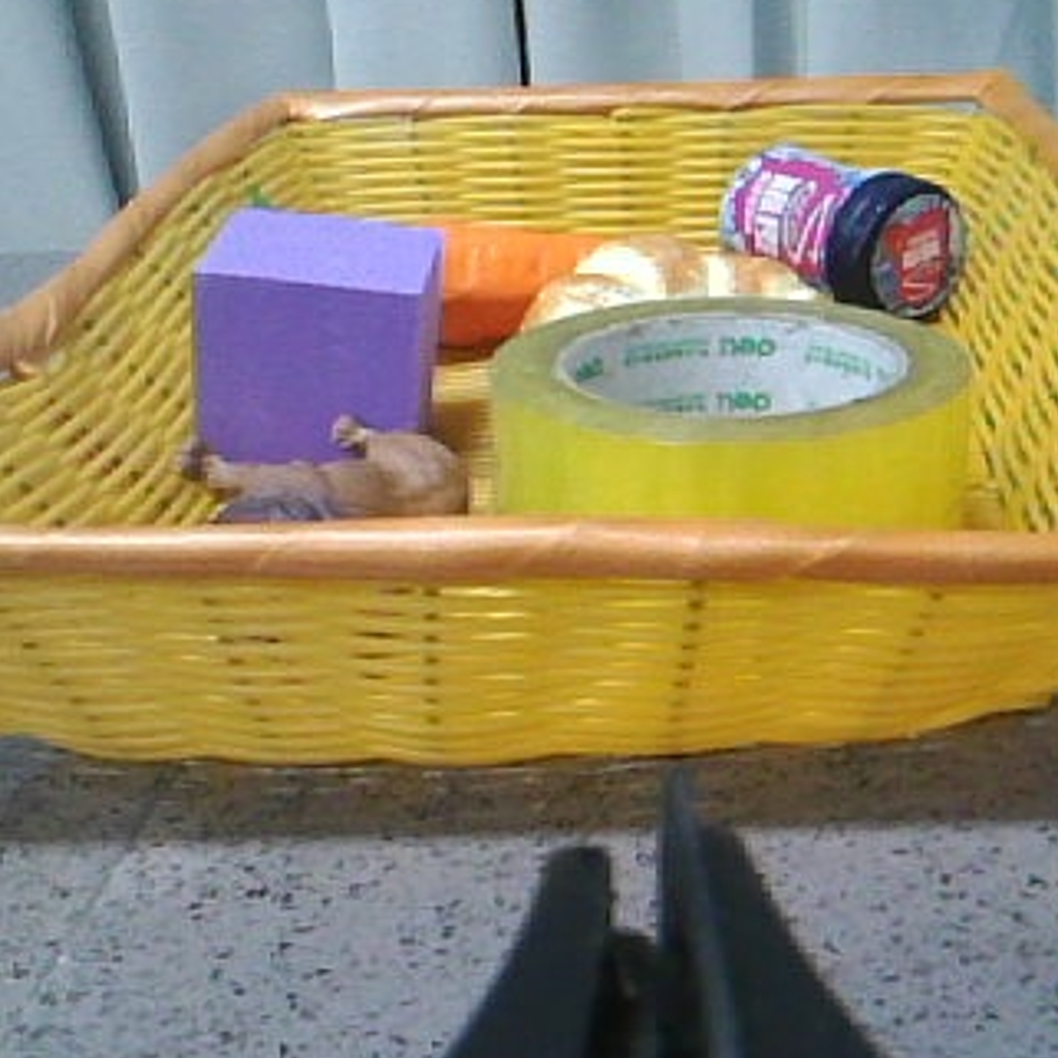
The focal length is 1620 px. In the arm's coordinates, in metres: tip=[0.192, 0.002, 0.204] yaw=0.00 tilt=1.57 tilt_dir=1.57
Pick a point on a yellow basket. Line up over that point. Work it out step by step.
Yellow basket: pixel (568, 637)
Going straight down, the gripper lands: below the image
Error right in the image ~ -0.018 m
Error up in the image ~ 0.167 m
Image right, in the arm's axes = (cos(yaw), sin(yaw)) = (cos(0.00), sin(0.00)) = (1.000, 0.000)
Image up, in the arm's axes = (-sin(yaw), cos(yaw)) = (0.000, 1.000)
Move = error right * image right + error up * image up = -0.018 * (1.000, 0.000) + 0.167 * (0.000, 1.000) = (-0.018, 0.167) m
Target = tip + move = (0.192, 0.002) + (-0.018, 0.167) = (0.174, 0.169) m
Distance to move = sqrt((-0.018)**2 + 0.167**2) = 0.168 m
Already lined up (within 0.02 m)? 0.168 >= 0.02, so no
